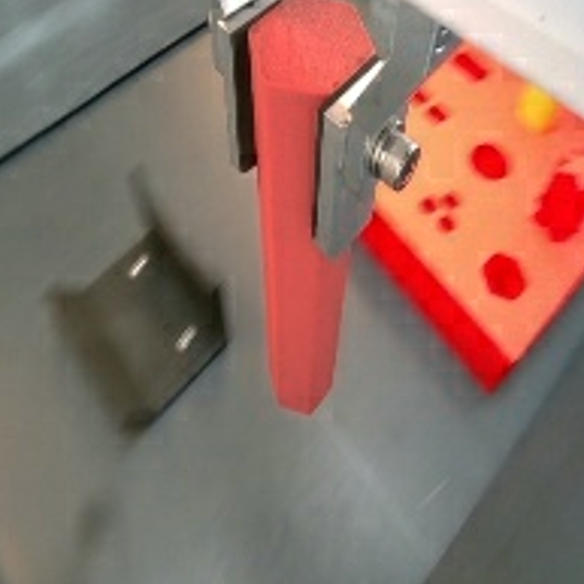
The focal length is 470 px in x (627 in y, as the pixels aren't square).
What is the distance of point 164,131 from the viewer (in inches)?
20.28

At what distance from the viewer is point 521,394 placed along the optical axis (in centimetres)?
40.5

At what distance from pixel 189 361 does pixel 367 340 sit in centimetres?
15.6

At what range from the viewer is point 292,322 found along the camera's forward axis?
183mm

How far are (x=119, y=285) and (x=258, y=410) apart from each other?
0.513 ft

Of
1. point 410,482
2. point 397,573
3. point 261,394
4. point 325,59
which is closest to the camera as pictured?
point 325,59

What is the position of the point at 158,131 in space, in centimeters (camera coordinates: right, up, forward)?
(-14.8, 13.4, 51.5)

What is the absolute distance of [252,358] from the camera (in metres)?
0.41

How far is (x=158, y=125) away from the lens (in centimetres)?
51.9

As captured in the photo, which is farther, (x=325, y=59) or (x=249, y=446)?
(x=249, y=446)

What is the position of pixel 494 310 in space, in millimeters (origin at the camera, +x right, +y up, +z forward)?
(160, -11, 379)

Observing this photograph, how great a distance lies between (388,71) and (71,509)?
358mm

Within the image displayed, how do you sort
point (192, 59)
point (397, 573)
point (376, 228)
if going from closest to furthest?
point (397, 573)
point (376, 228)
point (192, 59)

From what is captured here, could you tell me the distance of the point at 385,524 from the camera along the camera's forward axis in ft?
1.19

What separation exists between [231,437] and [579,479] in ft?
0.83

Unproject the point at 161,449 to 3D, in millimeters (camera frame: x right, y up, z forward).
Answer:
(-105, -95, 379)

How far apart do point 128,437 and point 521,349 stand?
31.5 centimetres

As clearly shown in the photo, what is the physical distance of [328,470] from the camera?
1.235 ft

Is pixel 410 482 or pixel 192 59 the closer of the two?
pixel 410 482

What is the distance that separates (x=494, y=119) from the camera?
46.3 cm

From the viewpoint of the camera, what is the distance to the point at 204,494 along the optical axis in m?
0.37

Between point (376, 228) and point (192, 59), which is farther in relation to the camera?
point (192, 59)

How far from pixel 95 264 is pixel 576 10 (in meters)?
0.44
